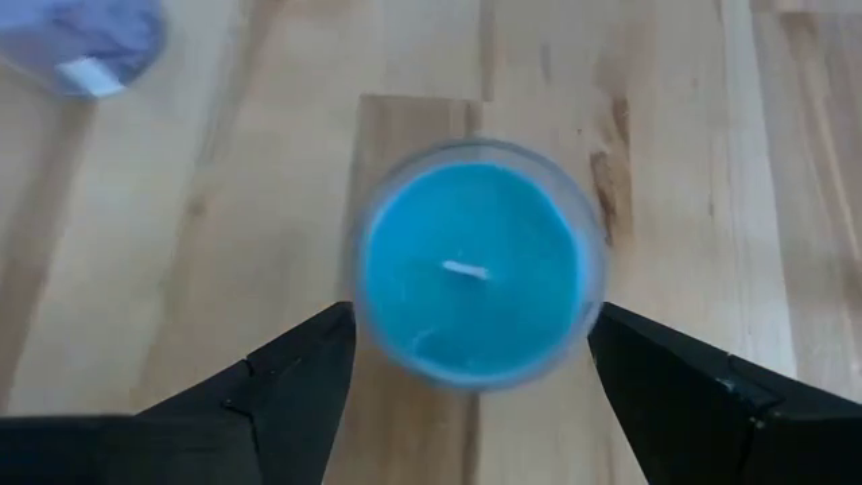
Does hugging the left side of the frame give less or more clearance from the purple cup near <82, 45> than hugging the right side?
less
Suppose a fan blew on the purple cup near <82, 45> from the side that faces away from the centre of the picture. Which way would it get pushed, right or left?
right
